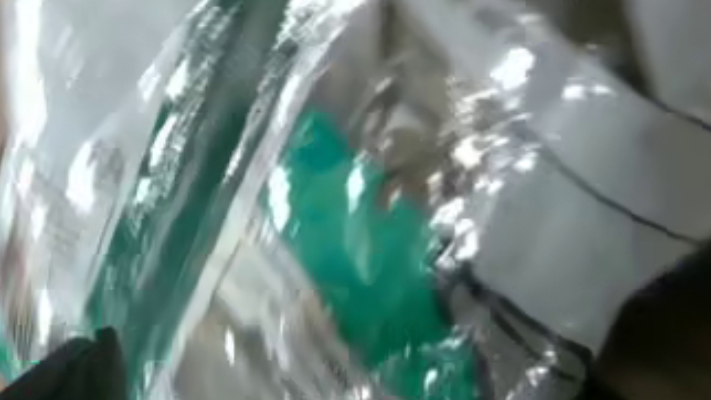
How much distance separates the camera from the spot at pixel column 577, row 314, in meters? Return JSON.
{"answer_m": 0.086}
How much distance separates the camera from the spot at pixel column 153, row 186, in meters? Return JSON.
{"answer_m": 0.113}
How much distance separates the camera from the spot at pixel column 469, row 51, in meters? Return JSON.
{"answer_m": 0.076}
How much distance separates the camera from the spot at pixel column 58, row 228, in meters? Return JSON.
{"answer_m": 0.133}
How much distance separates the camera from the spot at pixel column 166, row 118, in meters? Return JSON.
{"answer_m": 0.105}
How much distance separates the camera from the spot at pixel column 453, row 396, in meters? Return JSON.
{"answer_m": 0.099}
